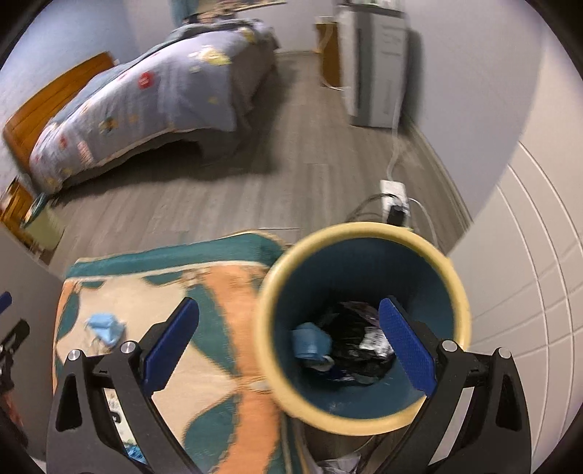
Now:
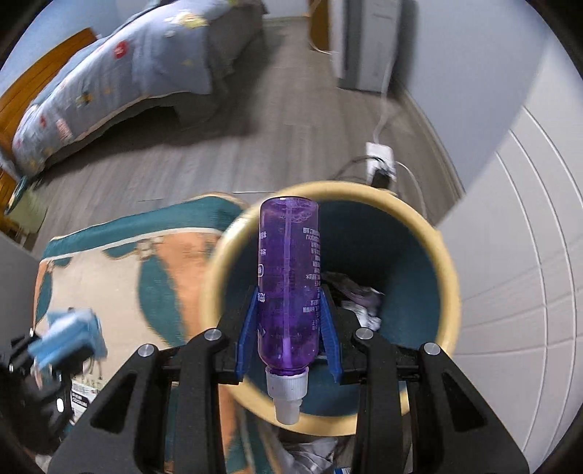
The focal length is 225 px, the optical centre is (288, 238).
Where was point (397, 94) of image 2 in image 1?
[406, 129]
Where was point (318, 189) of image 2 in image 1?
[346, 229]
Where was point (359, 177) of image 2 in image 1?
[376, 213]
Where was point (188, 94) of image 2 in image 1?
[212, 130]
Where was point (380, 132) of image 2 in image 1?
[393, 168]
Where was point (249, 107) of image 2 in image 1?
[269, 144]
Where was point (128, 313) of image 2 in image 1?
hidden
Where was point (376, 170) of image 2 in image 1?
[391, 207]
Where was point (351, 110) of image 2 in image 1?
[365, 148]
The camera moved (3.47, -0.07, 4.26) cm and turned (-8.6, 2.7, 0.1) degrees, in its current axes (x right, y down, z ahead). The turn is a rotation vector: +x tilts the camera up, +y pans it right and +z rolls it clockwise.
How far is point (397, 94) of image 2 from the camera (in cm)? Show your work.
Match in image 1: (406, 129)
Lens distortion: too large to triangulate
Estimated depth ~ 76.4 cm
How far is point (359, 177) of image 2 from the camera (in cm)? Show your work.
Match in image 1: (376, 213)
Lens distortion: small
Corrected for the turn = (376, 213) rotated by (8.6, -2.7, -0.1) degrees = (366, 179)
Shift in x = 366 - 359 = 7 px, too small to triangulate
Estimated depth ~ 58.5 cm
